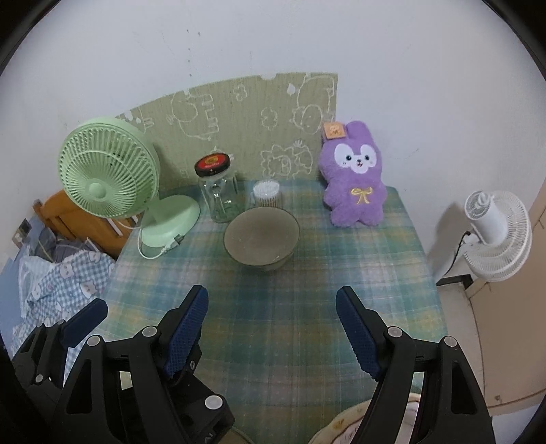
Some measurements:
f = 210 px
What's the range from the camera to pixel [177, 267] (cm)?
39.4 centimetres
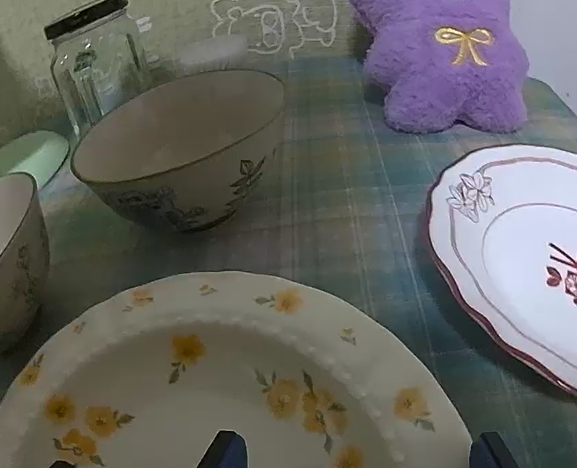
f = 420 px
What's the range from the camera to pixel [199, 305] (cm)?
16.6 centimetres
